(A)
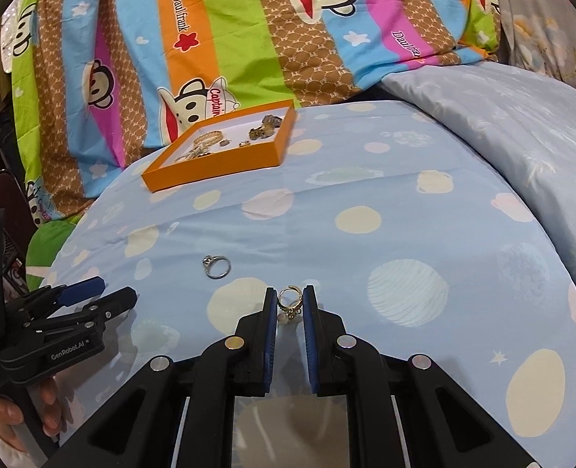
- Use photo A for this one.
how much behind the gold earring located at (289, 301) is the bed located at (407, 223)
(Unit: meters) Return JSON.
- {"answer_m": 0.036}
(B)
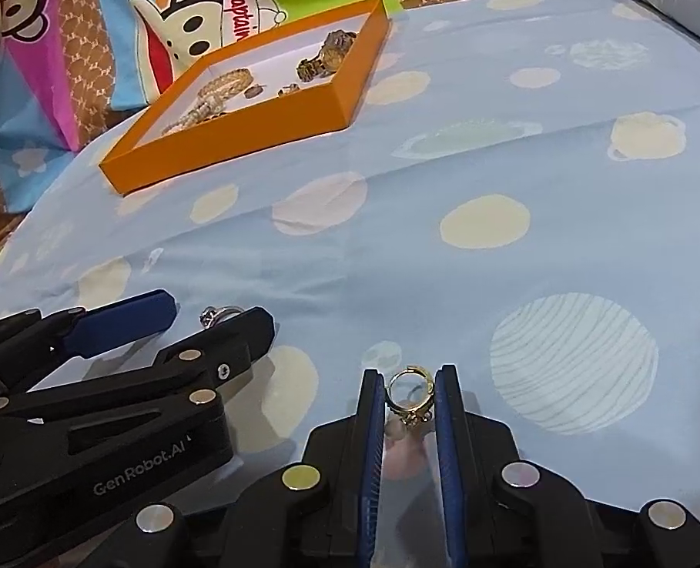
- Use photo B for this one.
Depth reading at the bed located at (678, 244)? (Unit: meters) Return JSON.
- {"answer_m": 0.133}
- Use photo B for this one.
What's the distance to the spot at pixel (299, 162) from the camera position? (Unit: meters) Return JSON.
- {"answer_m": 0.265}
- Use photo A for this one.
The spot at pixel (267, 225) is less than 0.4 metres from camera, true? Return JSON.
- {"answer": true}
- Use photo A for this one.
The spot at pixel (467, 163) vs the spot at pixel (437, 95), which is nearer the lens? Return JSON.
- {"answer": "spot at pixel (467, 163)"}
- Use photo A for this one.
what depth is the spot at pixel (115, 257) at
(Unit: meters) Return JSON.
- {"answer_m": 0.233}
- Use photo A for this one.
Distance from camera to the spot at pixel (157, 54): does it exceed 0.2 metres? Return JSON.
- {"answer": true}
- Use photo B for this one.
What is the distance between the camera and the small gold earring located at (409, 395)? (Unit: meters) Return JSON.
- {"answer_m": 0.129}
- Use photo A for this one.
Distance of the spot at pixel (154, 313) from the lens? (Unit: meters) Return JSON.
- {"answer_m": 0.163}
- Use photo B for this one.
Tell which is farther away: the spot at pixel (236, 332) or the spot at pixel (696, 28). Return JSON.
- {"answer": "spot at pixel (696, 28)"}
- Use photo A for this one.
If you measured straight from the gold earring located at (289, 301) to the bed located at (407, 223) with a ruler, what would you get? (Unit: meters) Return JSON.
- {"answer_m": 0.104}
